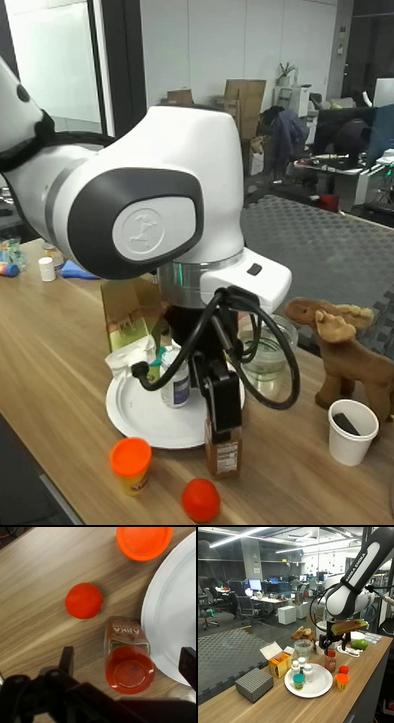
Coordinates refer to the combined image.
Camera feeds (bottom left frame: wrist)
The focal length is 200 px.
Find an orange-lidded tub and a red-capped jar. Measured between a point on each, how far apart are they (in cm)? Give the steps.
Orange-lidded tub: pixel (144, 541), depth ≈ 18.9 cm
Red-capped jar: pixel (128, 656), depth ≈ 17.2 cm
Gap in the image plane ≈ 10.8 cm
Depth gap = 18.9 - 17.2 = 1.7 cm
Total distance = sqrt(gap in the image plane^2 + depth gap^2) = sqrt(10.8^2 + 1.7^2) = 10.9 cm
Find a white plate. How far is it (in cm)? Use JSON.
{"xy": [167, 609], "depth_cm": 25.9}
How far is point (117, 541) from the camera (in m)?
0.19
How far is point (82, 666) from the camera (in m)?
0.30
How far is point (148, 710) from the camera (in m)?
0.09
